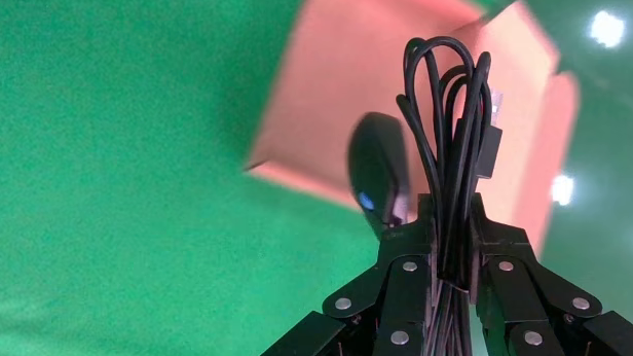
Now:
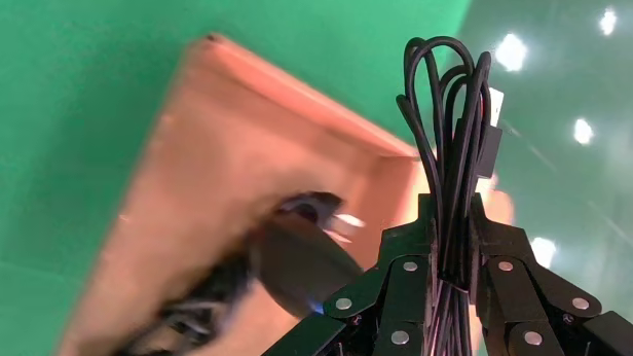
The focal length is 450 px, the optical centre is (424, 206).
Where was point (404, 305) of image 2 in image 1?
on the gripper
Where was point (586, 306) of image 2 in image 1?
on the gripper
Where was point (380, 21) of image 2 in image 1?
out of view
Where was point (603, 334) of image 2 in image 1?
on the gripper
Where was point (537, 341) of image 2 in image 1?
on the gripper
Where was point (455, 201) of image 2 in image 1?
on the gripper
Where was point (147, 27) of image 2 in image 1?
out of view
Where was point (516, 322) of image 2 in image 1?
on the gripper
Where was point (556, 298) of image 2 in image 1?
on the gripper
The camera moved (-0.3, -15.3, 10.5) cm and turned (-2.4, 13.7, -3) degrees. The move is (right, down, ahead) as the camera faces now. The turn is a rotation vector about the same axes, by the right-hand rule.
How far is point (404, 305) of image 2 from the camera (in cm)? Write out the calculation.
In image 1: it moves with the camera, so can't triangulate
Depth ~ 9.9 cm
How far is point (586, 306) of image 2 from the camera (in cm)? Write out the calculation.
In image 1: it moves with the camera, so can't triangulate
Depth ~ 10.1 cm
